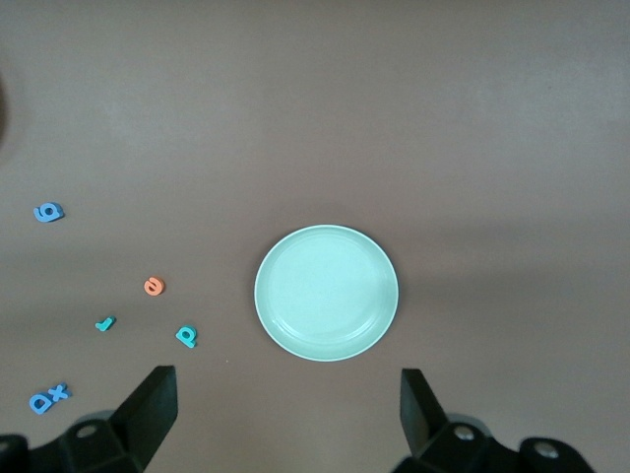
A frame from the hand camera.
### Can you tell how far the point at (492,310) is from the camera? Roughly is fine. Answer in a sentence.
The camera is 56 cm from the point at (492,310).

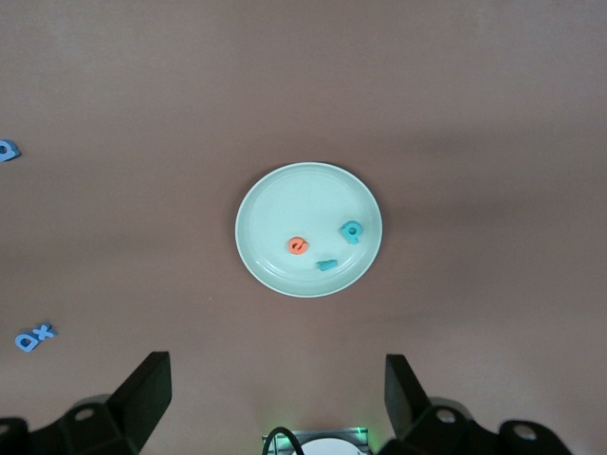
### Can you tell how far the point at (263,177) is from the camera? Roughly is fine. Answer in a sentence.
The camera is 46 cm from the point at (263,177).

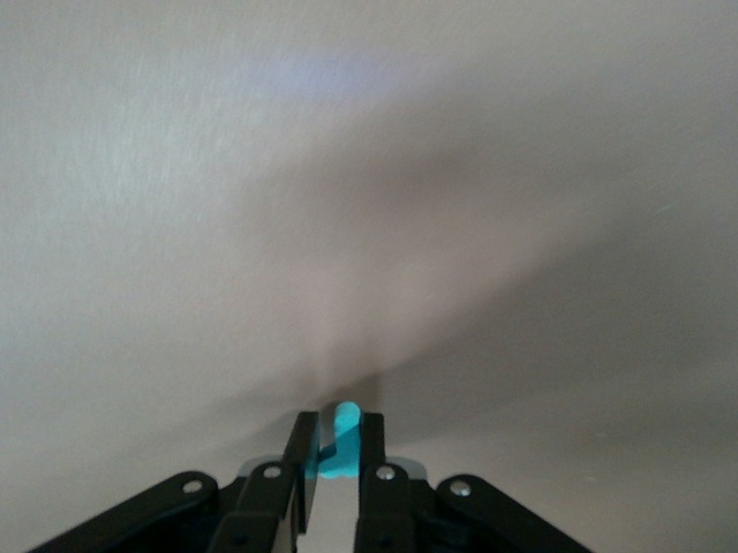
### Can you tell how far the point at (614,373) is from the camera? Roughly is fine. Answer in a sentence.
The camera is 16 cm from the point at (614,373).

